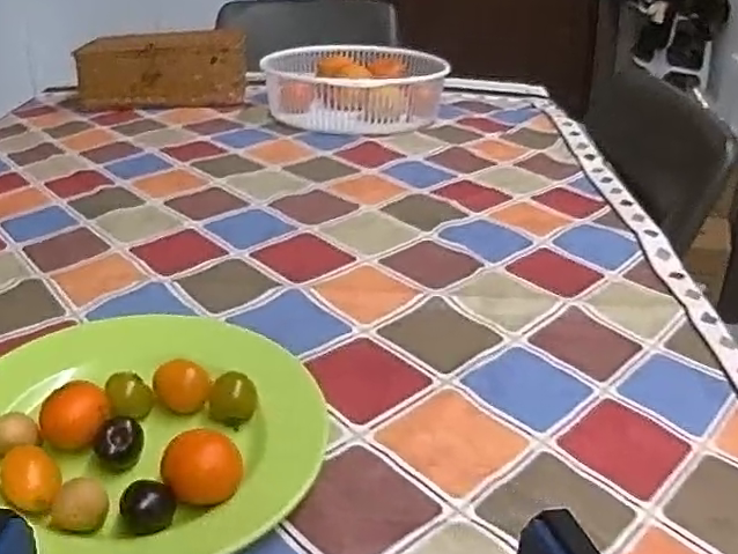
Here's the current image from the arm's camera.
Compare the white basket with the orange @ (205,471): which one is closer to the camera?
orange
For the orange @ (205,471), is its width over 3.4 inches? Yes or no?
No
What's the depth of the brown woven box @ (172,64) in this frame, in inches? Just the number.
39.5
